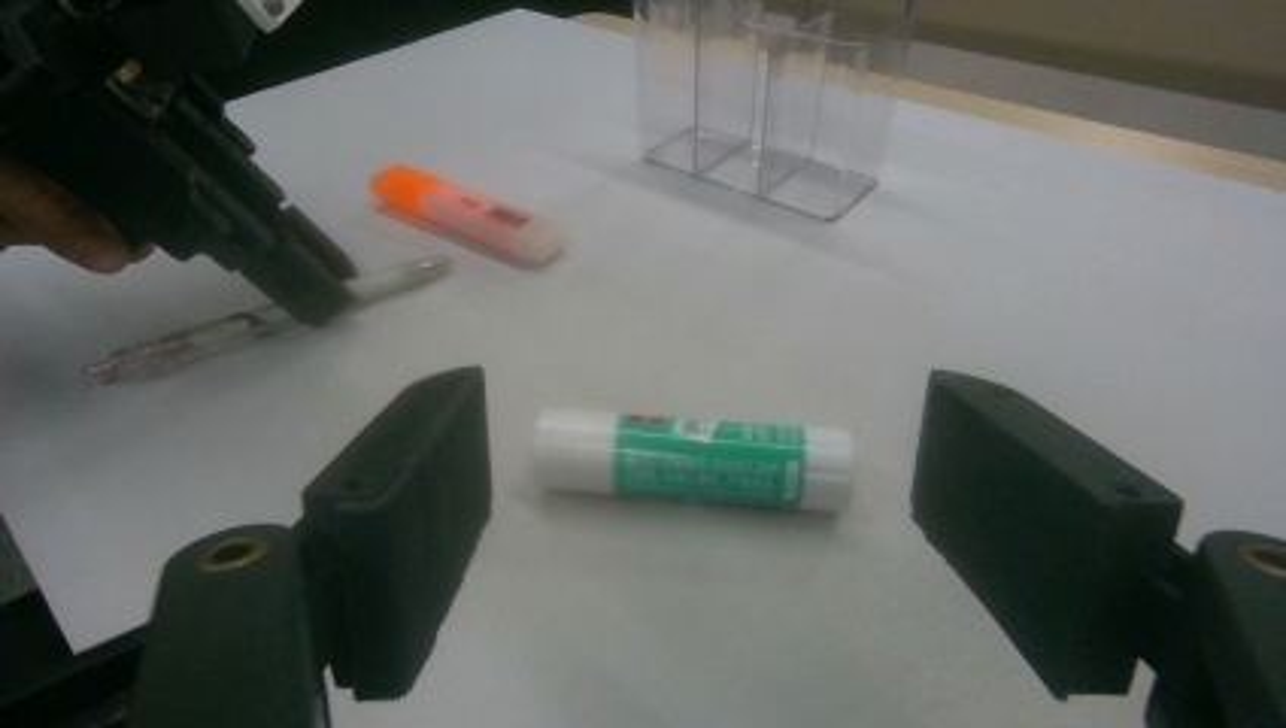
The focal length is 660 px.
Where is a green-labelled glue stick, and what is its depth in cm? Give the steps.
Location: (693, 456)
Edges: (532, 446), (849, 471)
Apparent size = √((849 - 532)² + (471 - 446)²) = 318 px
Real size ≈ 9.4 cm
Depth = focal length · real size / apparent size = 660 · 9.4 / 318 = 19.5 cm
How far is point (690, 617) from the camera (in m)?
0.182
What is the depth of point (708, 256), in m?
0.315
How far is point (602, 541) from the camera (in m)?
0.201
